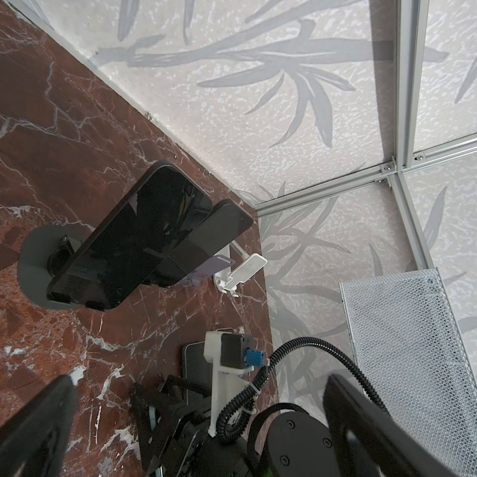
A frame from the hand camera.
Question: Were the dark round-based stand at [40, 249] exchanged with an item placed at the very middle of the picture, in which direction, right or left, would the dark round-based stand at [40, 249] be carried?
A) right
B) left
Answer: A

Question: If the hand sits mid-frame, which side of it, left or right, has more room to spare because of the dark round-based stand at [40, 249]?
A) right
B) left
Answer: A

